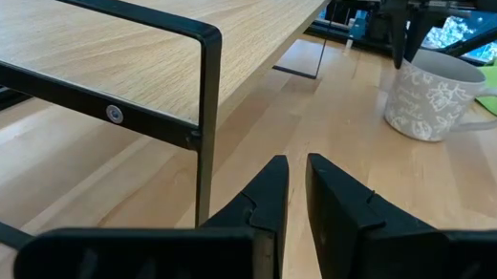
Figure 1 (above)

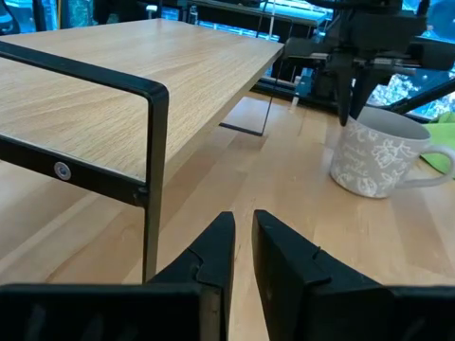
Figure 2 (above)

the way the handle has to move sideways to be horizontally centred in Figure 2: left.
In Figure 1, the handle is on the right.
